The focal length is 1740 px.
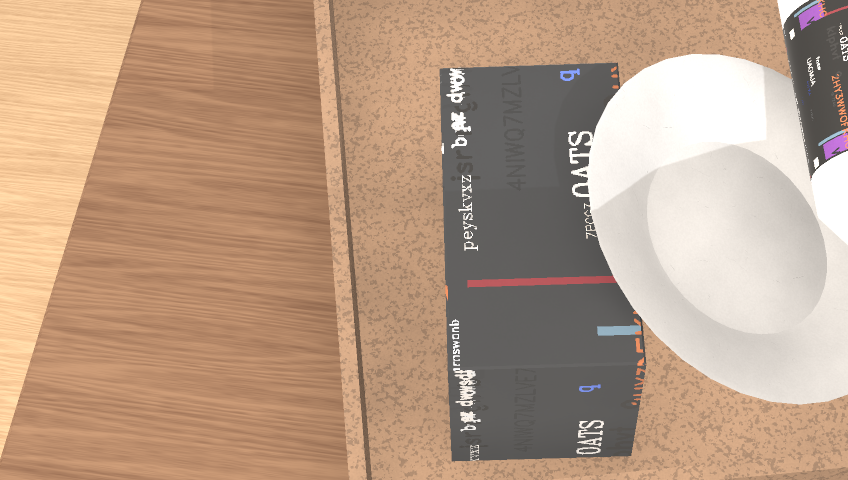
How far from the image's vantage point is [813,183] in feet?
2.105

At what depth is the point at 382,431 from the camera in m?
0.673

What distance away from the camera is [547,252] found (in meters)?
0.623

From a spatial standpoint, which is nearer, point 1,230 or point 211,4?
point 211,4

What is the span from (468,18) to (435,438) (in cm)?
20.6

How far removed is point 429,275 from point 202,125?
0.127 meters

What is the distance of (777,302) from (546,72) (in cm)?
12.3

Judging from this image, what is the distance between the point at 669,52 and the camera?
0.764 meters

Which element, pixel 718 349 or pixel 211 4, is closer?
pixel 718 349

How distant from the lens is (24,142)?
1696 millimetres

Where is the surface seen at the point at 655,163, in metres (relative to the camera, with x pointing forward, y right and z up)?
(0.650, 0.086, 0.029)

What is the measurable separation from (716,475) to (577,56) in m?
0.245

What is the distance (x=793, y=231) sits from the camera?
66.5 centimetres

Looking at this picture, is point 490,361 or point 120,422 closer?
point 490,361

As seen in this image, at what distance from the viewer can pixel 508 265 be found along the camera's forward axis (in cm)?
62.0

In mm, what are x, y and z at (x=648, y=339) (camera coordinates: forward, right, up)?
(690, 89, -39)

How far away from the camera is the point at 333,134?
2.161ft

